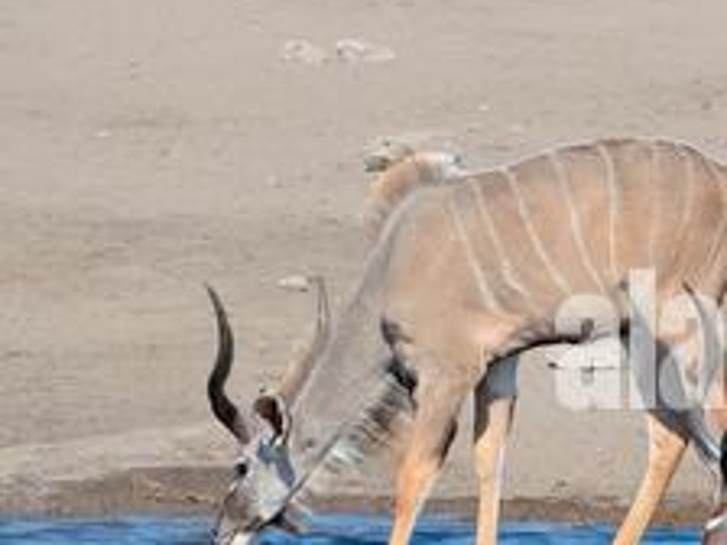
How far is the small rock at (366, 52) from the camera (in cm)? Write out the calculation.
Endpoints: (332, 50), (394, 52)
Physical size ~ 31.1 cm
Size in the image = sqrt((394 - 332)**2 + (52 - 50)**2) = 62 px
Focal length ~ 3990 px
Depth = focal length * physical size / size in the image = 3990 * 31.1 / 62 = 2001.4 cm
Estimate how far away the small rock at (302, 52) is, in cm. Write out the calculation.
Endpoints: (281, 46), (329, 58)
Physical size ~ 24.7 cm
Size in the image = sqrt((329 - 281)**2 + (58 - 46)**2) = 49 px
Depth = focal length * physical size / size in the image = 3990 * 24.7 / 49 = 2011.3 cm
